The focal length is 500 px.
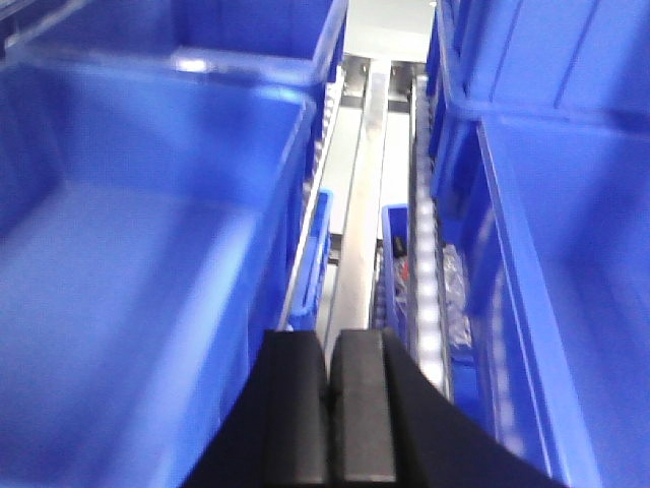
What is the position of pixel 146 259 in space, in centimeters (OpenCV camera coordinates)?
(-18.5, 3.4, 52.4)

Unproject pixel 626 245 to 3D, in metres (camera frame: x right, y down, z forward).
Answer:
(0.326, 0.020, 0.544)

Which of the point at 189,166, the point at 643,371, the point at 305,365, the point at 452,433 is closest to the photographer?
the point at 452,433

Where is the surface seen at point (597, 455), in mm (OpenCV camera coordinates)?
(220, 184, 404)

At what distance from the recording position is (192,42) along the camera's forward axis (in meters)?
0.942

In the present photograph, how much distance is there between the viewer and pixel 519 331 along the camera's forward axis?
0.299 m

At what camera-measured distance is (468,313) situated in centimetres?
48.1

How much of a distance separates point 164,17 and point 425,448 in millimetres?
934

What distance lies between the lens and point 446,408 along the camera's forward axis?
0.088 meters

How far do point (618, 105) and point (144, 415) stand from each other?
0.521m

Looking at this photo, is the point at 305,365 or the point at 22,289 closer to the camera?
the point at 305,365

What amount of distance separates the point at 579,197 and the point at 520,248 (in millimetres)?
223

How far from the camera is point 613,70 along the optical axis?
0.481 meters

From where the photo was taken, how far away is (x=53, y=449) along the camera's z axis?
1.229ft

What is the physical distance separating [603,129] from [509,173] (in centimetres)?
14.9

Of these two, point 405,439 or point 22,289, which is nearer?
point 405,439

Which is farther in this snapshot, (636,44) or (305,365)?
(636,44)

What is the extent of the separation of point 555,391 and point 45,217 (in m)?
0.534

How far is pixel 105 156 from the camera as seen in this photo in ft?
1.934

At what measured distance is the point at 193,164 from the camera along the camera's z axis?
581mm

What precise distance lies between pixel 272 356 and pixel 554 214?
1.652 ft

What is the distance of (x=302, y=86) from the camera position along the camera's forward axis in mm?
518

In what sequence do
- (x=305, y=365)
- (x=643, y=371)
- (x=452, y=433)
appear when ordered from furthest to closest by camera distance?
1. (x=643, y=371)
2. (x=305, y=365)
3. (x=452, y=433)
